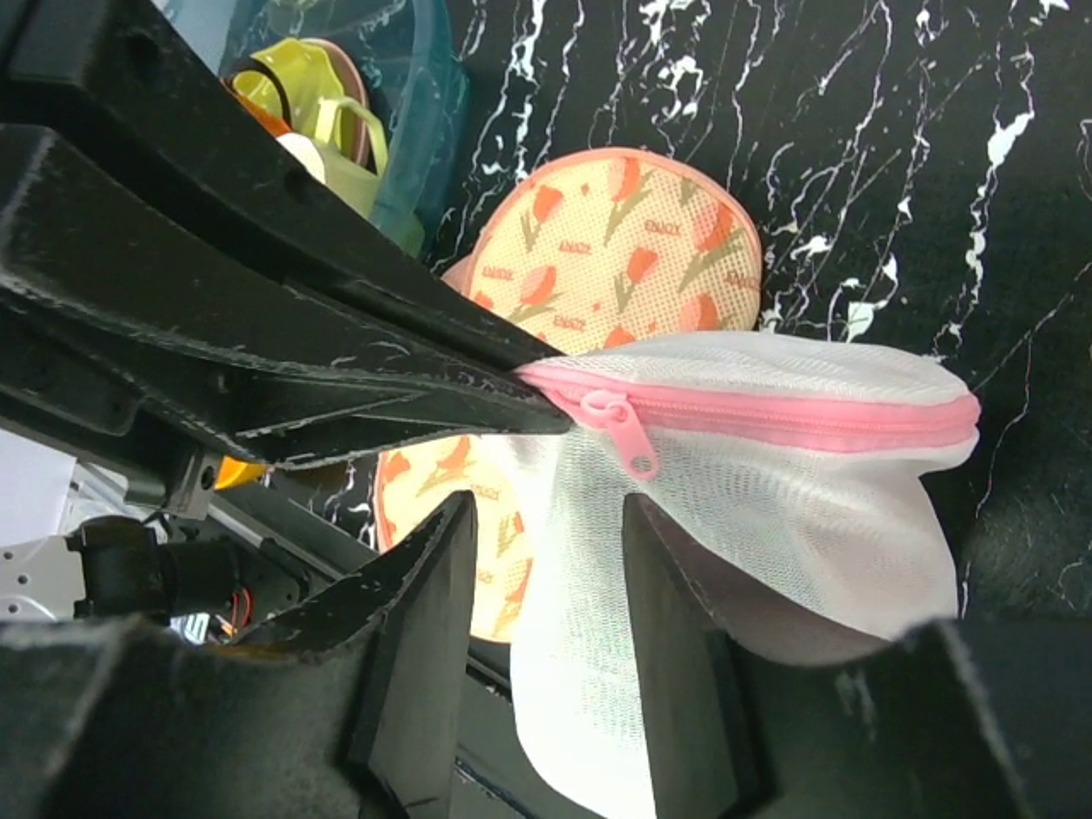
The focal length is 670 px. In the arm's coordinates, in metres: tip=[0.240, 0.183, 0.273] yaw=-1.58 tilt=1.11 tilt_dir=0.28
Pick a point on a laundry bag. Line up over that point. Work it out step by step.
Laundry bag: at (782, 447)
Where the gripper would land: (607, 506)
Offset right in the picture ≈ 0.046 m
Offset up in the picture ≈ 0.012 m
Picture right, in the arm's axes = (cos(yaw), sin(yaw)) = (cos(-1.58), sin(-1.58)) = (-0.009, -1.000)
Picture up, in the arm's axes = (-sin(yaw), cos(yaw)) = (1.000, -0.009)
Move = offset right × picture right + offset up × picture up = 0.046 × (-0.009, -1.000) + 0.012 × (1.000, -0.009) = (0.012, -0.046) m
Goal = tip + move = (0.240, 0.183) + (0.012, -0.046) = (0.252, 0.137) m
Length of the move = √(0.012² + (-0.046)²) = 0.048 m
Lined up already (within 0.02 m)? 0.048 ≥ 0.02, so no
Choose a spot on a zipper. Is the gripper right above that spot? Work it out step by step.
Zipper: at (616, 408)
Where the gripper would land: (607, 506)
Offset right in the picture ≈ 0.016 m
Offset up in the picture ≈ 0.021 m
Picture right, in the arm's axes = (cos(yaw), sin(yaw)) = (cos(-1.58), sin(-1.58)) = (-0.009, -1.000)
Picture up, in the arm's axes = (-sin(yaw), cos(yaw)) = (1.000, -0.009)
Move = offset right × picture right + offset up × picture up = 0.016 × (-0.009, -1.000) + 0.021 × (1.000, -0.009) = (0.021, -0.016) m
Goal = tip + move = (0.240, 0.183) + (0.021, -0.016) = (0.261, 0.167) m
Length of the move = √(0.021² + (-0.016)²) = 0.026 m
Lined up (within 0.02 m)? 0.026 ≥ 0.02, so no
